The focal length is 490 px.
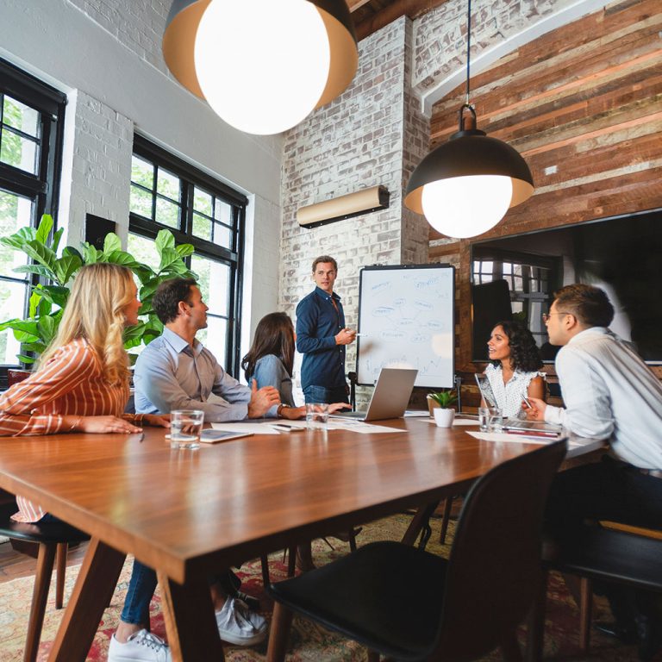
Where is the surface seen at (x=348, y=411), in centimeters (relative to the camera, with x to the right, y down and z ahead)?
(10, 46, 282)

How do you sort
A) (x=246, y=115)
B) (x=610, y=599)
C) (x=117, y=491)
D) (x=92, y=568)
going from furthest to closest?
(x=610, y=599)
(x=246, y=115)
(x=92, y=568)
(x=117, y=491)

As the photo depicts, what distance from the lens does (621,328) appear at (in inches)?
134

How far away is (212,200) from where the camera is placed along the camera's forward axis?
4914 millimetres

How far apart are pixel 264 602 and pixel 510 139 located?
13.1ft

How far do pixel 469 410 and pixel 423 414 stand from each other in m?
1.89

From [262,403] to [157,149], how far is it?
3028 millimetres

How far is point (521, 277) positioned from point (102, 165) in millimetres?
3311

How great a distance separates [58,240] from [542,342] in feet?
11.0

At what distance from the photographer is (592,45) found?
12.7 ft

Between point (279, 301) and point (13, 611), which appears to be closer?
point (13, 611)

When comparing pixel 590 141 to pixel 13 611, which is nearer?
pixel 13 611

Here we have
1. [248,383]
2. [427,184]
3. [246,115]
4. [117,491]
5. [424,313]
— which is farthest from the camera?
[424,313]

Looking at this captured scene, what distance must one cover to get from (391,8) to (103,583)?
17.0ft

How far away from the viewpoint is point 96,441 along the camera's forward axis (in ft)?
4.25

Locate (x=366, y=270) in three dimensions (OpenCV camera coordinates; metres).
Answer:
(0.32, -0.54, 4.37)

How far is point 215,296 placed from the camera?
196 inches

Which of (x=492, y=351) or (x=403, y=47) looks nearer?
(x=492, y=351)

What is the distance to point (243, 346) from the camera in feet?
16.7

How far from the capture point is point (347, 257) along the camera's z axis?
476cm

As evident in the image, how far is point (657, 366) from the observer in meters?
3.35

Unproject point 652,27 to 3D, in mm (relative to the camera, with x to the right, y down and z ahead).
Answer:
(2307, -2183, 3551)

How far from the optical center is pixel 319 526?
67cm
